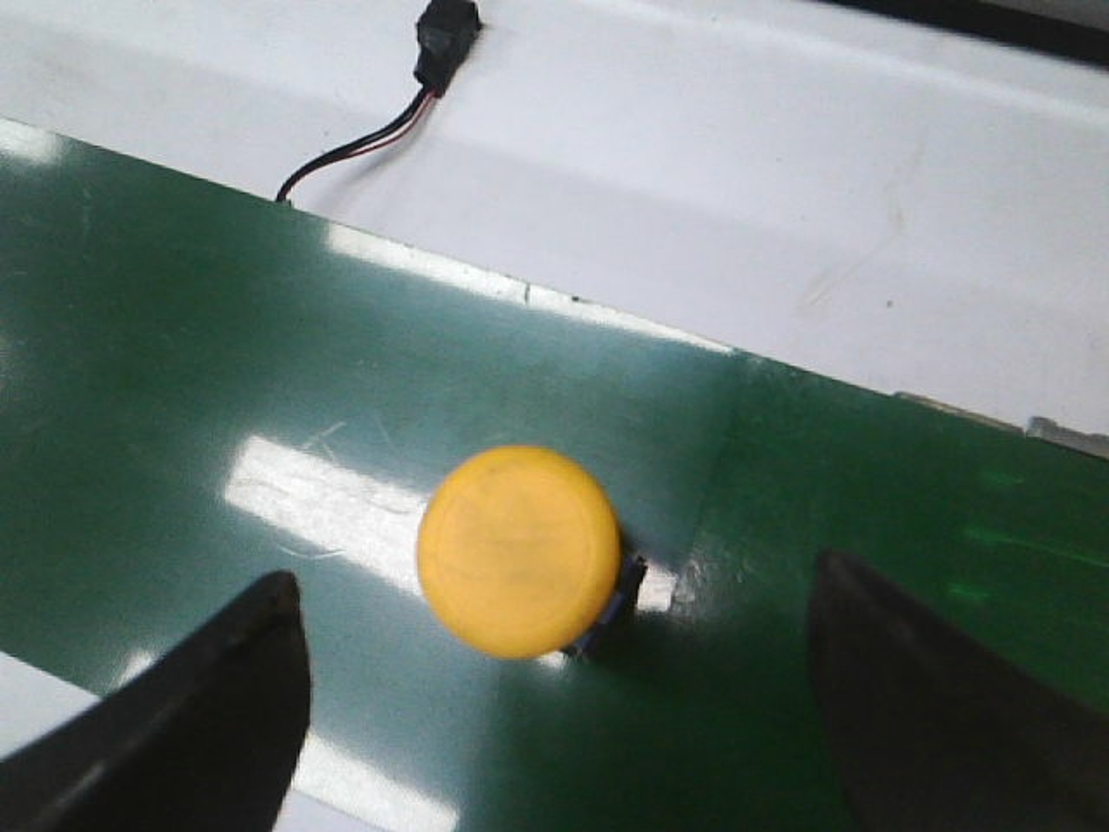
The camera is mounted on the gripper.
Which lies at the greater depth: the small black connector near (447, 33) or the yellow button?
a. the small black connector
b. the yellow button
a. the small black connector
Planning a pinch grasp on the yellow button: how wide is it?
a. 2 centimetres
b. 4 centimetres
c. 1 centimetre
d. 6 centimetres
b. 4 centimetres
